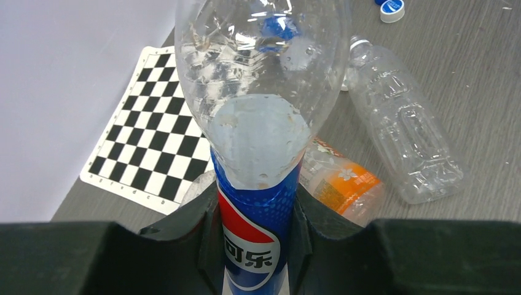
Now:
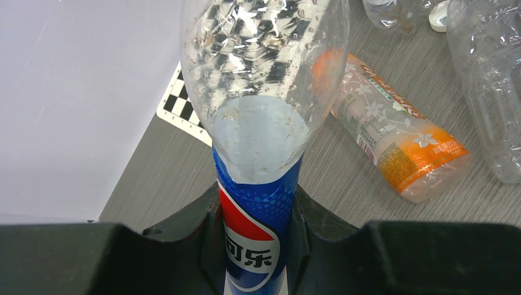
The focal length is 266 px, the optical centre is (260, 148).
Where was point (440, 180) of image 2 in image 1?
[365, 209]
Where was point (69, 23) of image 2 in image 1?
out of view
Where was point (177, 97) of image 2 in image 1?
[106, 158]
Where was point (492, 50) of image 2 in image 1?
[381, 102]
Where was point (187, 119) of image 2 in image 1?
[118, 180]
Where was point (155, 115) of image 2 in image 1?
[78, 179]
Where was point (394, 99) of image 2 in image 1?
[318, 143]
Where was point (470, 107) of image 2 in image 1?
[376, 145]
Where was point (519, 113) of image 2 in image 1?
[407, 147]
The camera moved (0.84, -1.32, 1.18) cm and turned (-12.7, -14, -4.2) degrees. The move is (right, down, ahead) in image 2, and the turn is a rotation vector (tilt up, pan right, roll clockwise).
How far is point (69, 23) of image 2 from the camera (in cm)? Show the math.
Match in image 1: out of view, so can't triangulate
Depth by eye ≈ 47.1 cm
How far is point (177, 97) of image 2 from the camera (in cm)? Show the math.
Match in image 1: (106, 158)
Lens distortion: small
Without the rotation = (106, 158) rotated by (12.7, 14, 4.2) degrees = (183, 92)
Shift in x = 183 - 177 = 6 px, too small to triangulate
Depth by eye ≈ 57.0 cm
